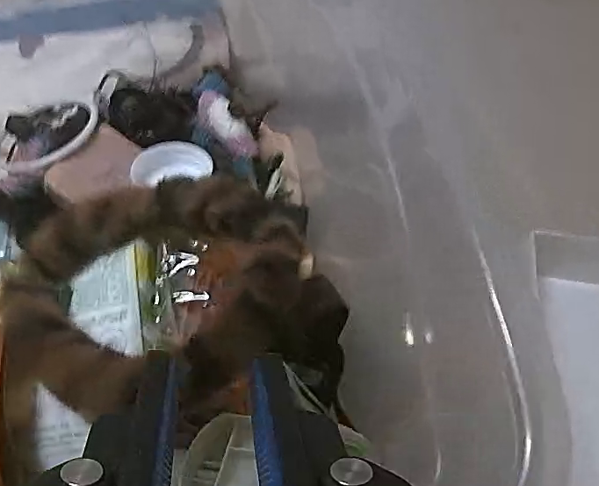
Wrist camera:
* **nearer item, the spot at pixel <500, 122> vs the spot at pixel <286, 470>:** spot at pixel <286, 470>
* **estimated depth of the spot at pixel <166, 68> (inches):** 16.3
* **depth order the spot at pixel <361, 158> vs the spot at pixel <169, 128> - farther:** spot at pixel <361, 158>
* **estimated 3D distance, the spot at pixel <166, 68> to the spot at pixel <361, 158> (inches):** 6.6
